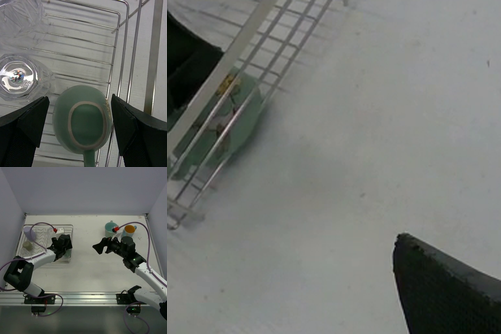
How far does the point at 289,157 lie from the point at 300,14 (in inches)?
5.32

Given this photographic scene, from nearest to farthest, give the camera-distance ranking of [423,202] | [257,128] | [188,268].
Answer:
[423,202]
[188,268]
[257,128]

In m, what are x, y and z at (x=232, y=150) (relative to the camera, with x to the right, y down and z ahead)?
(-0.084, -0.014, 0.416)

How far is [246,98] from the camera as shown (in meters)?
0.40

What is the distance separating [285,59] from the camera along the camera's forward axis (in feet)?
1.52

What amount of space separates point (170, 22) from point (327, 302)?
0.22 meters

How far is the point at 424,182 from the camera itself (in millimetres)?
380

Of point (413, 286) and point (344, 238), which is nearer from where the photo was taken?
point (413, 286)

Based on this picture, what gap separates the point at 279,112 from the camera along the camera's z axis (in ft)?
1.45

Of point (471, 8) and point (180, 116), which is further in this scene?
point (471, 8)

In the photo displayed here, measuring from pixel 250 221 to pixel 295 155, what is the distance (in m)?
0.07

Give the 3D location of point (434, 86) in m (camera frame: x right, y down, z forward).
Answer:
(0.074, -0.061, 0.408)

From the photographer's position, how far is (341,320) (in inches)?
14.11

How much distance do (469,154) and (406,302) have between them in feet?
0.83

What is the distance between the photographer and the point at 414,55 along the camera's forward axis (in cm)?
42.4

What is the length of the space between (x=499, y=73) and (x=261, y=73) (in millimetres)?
199

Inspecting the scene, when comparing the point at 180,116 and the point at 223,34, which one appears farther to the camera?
the point at 223,34

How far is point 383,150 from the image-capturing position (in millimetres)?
399

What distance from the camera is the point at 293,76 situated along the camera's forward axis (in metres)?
0.45

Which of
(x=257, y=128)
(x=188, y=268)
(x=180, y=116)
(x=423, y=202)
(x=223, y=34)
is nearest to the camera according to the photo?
(x=180, y=116)

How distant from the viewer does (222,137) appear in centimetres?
39.3

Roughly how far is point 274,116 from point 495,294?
0.36 meters

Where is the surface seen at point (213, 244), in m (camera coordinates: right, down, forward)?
(-0.100, 0.064, 0.412)
